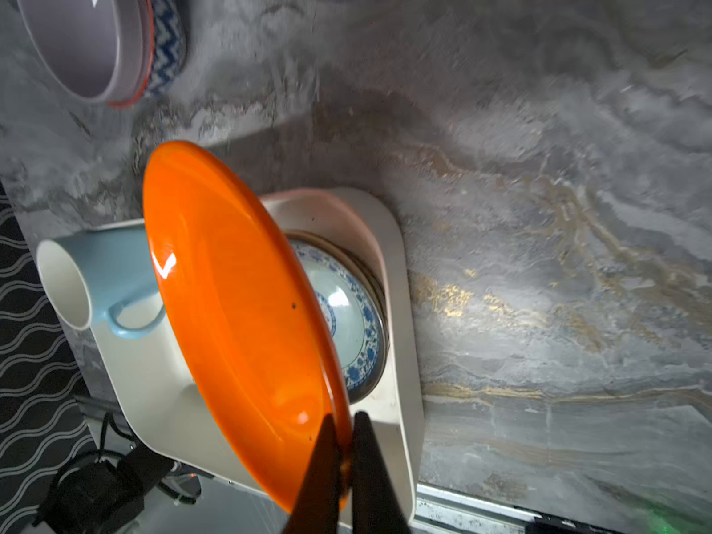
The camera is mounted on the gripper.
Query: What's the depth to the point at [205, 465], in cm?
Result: 31.9 cm
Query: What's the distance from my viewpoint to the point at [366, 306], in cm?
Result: 22.7 cm
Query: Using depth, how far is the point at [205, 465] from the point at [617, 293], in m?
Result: 0.396 m
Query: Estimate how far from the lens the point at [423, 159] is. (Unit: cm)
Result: 21.7 cm
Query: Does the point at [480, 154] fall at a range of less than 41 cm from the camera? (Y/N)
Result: Y
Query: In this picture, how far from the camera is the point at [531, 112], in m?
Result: 0.185 m
